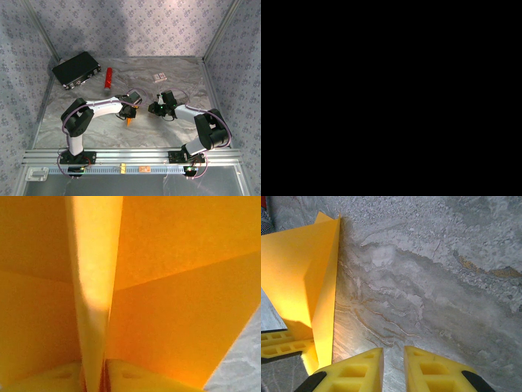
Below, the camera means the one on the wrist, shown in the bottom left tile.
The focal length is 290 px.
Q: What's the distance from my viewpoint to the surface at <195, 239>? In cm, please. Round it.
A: 7 centimetres
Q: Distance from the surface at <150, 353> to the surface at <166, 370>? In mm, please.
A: 10 millimetres
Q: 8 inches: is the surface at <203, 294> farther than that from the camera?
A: no
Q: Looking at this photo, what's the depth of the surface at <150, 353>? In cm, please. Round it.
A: 9 centimetres
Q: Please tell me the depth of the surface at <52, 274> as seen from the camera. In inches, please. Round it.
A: 3 inches
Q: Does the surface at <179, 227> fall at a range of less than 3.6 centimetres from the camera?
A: no
